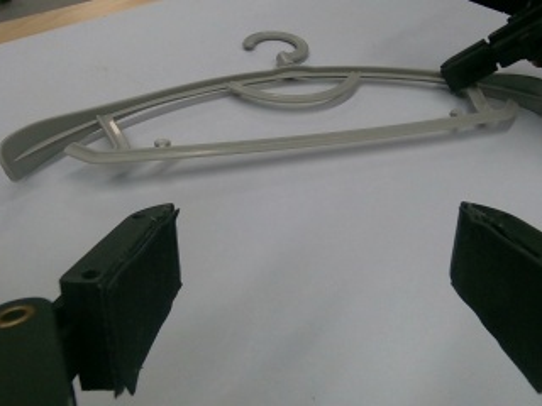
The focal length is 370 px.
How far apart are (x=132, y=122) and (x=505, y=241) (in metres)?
0.26

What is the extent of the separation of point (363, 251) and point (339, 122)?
0.398ft

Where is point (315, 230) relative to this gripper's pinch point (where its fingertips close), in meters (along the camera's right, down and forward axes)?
(0.015, 0.010, 0.109)

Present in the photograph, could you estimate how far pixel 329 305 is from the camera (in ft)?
0.63

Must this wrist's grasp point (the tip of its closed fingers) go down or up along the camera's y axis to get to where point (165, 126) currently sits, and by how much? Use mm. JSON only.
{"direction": "up", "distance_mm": 65}

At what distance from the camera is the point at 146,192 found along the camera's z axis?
9.22 inches

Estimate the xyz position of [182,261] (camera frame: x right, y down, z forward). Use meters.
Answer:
(-0.049, 0.032, 0.204)

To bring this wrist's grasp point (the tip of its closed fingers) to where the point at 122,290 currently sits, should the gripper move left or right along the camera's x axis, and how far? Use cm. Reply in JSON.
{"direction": "left", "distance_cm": 4.0}

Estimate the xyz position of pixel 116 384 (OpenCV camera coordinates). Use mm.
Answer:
(-29, 34, 68)

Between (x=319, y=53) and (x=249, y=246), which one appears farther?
(x=319, y=53)

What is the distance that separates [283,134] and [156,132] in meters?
0.09

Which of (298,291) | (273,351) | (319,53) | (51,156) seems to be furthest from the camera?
(319,53)

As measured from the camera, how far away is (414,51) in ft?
1.24

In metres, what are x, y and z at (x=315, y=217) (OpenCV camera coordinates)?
(0.028, 0.009, 0.229)

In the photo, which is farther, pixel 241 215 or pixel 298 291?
pixel 241 215

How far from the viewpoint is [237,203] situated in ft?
0.76

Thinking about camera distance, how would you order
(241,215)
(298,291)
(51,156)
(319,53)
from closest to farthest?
(298,291) < (241,215) < (51,156) < (319,53)

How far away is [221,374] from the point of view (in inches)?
6.54

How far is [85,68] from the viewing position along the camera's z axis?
0.32 meters

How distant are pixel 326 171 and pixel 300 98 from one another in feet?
0.26

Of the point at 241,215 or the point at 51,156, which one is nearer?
the point at 241,215

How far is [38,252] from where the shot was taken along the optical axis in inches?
7.94

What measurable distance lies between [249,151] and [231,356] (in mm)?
140

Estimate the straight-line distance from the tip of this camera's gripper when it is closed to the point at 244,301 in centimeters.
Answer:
9.3

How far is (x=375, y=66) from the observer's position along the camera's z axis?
13.38 inches

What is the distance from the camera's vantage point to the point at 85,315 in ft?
0.21
